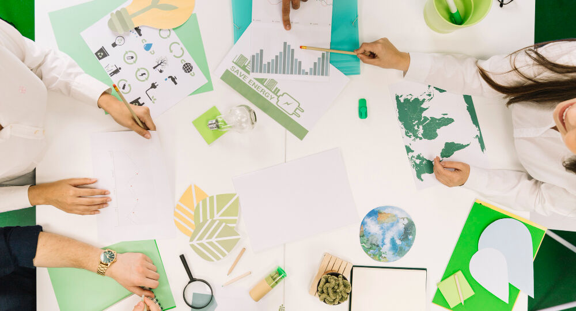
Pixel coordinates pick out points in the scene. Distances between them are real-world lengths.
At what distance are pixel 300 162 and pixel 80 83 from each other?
0.77 metres

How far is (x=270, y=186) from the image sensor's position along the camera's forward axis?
1.10 m

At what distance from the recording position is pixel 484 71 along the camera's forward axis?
1050mm

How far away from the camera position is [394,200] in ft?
3.65

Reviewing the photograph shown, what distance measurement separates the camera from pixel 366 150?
1111mm

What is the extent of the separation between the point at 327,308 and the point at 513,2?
1.26 meters

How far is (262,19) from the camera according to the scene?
1104 millimetres

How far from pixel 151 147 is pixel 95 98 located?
235mm

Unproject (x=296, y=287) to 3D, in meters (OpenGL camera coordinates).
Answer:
(0.03, -0.47, -1.11)

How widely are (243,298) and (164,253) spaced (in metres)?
0.32

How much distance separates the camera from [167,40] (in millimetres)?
1095

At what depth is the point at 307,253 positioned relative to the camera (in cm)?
111

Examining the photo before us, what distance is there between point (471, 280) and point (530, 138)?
20.9 inches

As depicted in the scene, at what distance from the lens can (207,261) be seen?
1093 millimetres

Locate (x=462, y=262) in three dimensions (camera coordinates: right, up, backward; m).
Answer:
(0.62, -0.38, -1.12)

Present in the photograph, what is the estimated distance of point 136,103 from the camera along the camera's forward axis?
3.57ft

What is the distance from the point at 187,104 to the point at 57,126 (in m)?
0.45

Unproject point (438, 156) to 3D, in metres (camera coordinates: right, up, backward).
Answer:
(0.52, 0.00, -1.09)
